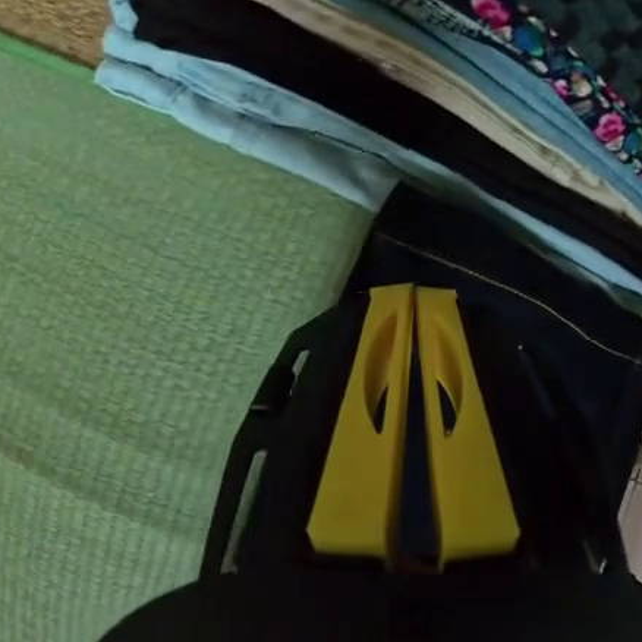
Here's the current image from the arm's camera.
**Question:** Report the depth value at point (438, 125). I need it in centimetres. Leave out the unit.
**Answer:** 24.0

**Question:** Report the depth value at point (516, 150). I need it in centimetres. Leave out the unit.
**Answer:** 23.9

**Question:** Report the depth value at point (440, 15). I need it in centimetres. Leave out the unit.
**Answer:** 16.8

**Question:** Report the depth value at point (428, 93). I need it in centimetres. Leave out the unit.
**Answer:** 22.7

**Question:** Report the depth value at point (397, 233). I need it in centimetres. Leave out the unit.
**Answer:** 27.4

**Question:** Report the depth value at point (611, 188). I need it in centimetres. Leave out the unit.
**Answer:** 23.7

